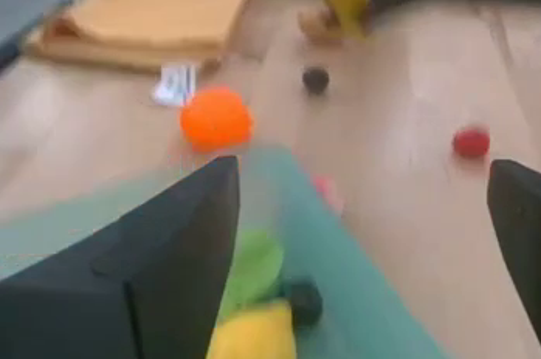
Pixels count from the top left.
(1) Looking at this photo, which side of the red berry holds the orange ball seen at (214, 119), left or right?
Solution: left
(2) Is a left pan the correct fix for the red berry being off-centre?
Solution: no
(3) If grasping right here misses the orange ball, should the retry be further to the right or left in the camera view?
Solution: left
